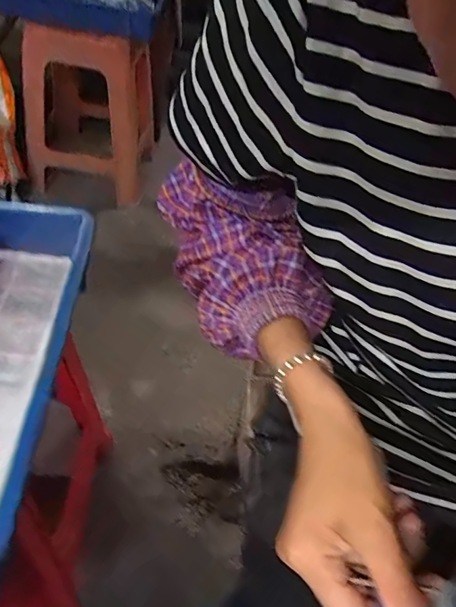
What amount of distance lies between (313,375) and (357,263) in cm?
7.3

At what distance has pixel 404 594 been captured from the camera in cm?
21.8

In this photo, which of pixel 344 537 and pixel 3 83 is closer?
pixel 344 537

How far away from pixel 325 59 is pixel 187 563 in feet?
2.855

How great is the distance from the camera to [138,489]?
0.871 m

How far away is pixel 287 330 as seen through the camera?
0.308 metres

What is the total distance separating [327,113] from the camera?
0.242 m

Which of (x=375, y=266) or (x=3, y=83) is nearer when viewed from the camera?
(x=375, y=266)

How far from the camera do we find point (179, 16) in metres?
1.536

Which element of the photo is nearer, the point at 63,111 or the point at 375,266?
the point at 375,266

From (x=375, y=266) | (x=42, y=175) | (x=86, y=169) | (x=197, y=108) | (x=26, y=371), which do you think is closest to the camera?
(x=375, y=266)

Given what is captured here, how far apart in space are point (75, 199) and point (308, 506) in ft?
4.616

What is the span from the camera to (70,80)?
1.368 metres

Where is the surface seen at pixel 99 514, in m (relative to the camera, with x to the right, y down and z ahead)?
(-0.233, 0.384, 0.827)

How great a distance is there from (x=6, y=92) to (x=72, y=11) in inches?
10.87

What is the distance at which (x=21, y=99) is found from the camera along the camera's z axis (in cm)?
124.1

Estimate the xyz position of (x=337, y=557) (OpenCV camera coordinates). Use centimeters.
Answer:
(5.6, 13.0, 23.2)

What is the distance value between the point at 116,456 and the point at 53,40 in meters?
1.135

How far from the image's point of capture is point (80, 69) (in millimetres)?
1404

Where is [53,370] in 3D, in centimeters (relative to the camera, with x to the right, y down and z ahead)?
(-15.1, 5.7, 39.2)

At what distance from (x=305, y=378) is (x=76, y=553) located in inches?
27.67

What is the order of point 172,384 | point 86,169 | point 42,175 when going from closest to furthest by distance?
point 172,384
point 42,175
point 86,169

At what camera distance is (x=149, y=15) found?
120.3 cm
